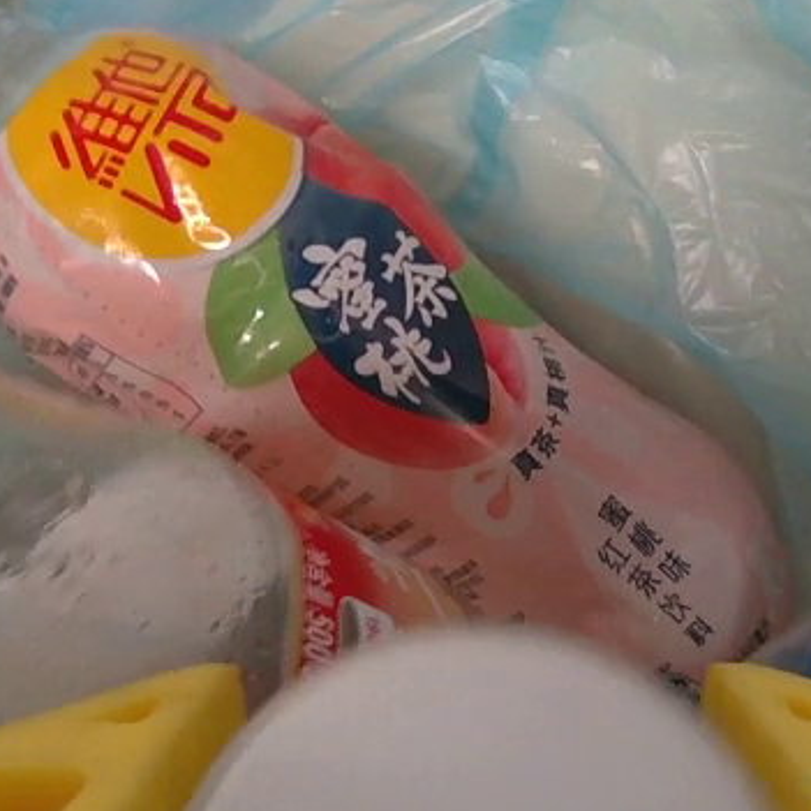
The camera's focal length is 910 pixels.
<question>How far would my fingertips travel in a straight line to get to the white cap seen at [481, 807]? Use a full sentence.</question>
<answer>The gap from the gripper tips to the white cap seen at [481, 807] is around 1.1 inches.</answer>
